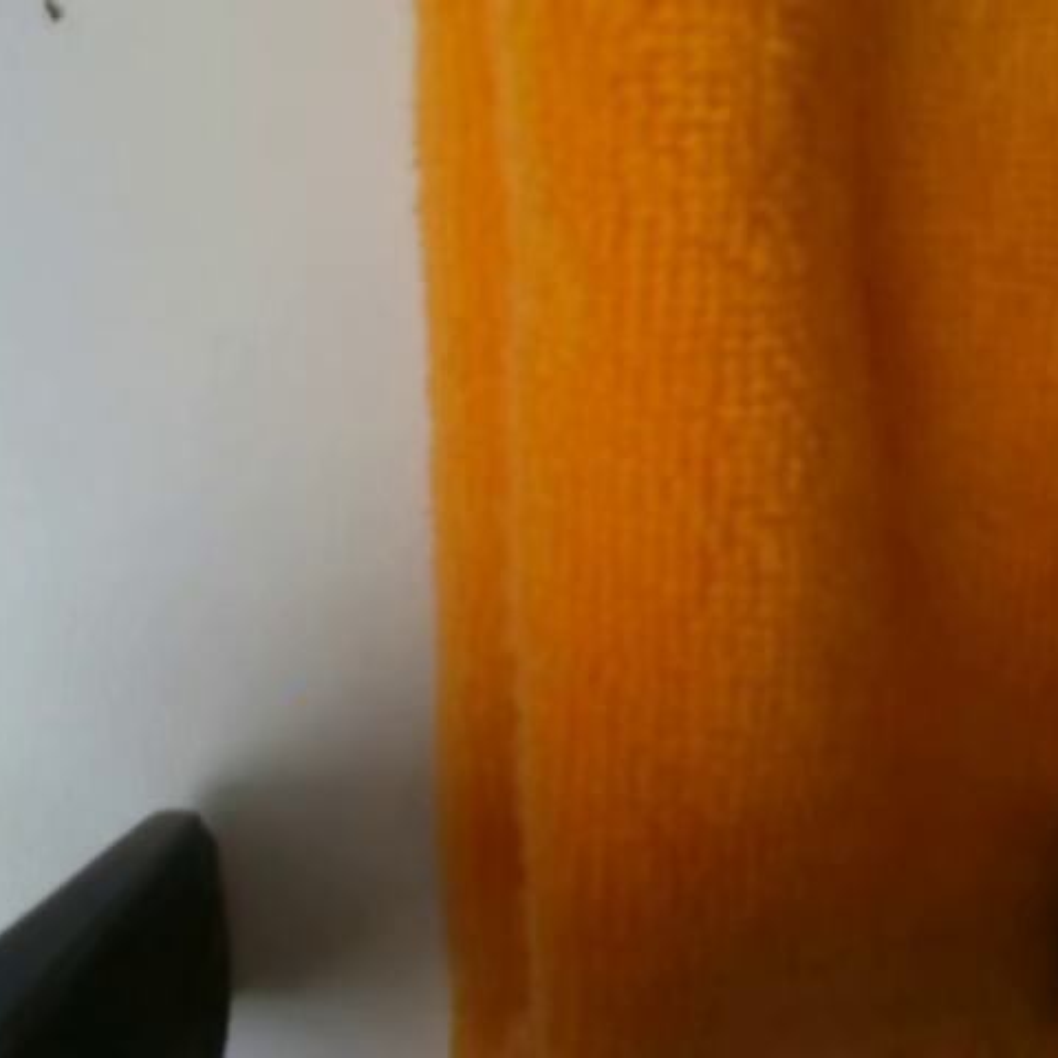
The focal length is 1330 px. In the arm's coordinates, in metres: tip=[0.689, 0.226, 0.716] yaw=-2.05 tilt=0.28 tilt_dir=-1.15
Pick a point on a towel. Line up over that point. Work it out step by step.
Towel: at (913, 413)
Spot straight below the gripper: (636, 863)
Error right in the picture ≈ 0.022 m
Error up in the picture ≈ 0.042 m
Picture right, in the arm's axes = (cos(yaw), sin(yaw)) = (cos(-2.05), sin(-2.05)) = (-0.461, -0.887)
Picture up, in the arm's axes = (-sin(yaw), cos(yaw)) = (0.887, -0.461)
Move = error right · picture right + error up · picture up = 0.022 · (-0.461, -0.887) + 0.042 · (0.887, -0.461) = (0.027, -0.039) m
Target = tip + move = (0.689, 0.226) + (0.027, -0.039) = (0.716, 0.187) m
Distance to move = √(0.027² + (-0.039)²) = 0.047 m
Lined up before moving (within 0.02 m)? 0.047 ≥ 0.02, so no
